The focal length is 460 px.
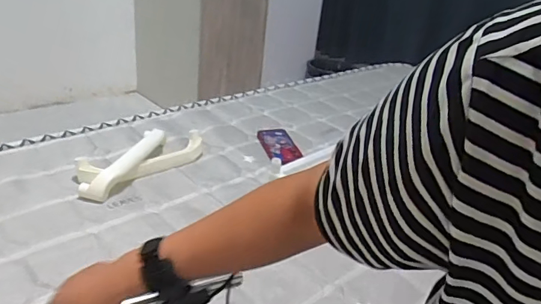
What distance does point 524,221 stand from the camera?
0.808 feet

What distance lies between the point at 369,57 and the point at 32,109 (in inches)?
74.13

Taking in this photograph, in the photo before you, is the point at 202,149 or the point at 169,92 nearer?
the point at 202,149

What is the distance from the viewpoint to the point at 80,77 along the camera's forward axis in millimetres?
2215

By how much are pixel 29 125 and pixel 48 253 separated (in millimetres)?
1594

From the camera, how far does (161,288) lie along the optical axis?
50.8 centimetres

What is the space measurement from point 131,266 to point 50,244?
33.6cm

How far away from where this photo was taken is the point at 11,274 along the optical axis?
68.1cm

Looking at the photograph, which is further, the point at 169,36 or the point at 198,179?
the point at 169,36

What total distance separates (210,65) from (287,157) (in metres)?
1.229

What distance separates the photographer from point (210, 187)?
974mm

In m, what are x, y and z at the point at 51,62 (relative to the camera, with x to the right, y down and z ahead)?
(-0.995, -0.409, 2.106)

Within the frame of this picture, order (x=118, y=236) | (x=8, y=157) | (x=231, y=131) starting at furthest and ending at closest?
(x=231, y=131) > (x=8, y=157) > (x=118, y=236)

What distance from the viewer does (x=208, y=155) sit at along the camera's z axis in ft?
3.566

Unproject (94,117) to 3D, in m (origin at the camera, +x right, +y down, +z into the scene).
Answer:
(-0.896, -0.176, 2.348)

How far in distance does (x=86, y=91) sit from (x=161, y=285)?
2019 mm

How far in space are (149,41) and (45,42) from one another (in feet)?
1.540

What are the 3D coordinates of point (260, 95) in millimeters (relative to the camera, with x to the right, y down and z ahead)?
(-31, -176, 1434)

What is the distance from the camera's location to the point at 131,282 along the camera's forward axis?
0.490 meters

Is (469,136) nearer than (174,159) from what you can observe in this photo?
Yes

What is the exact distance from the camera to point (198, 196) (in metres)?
0.942

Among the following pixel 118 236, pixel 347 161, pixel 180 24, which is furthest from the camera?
pixel 180 24

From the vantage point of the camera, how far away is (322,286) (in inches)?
28.81
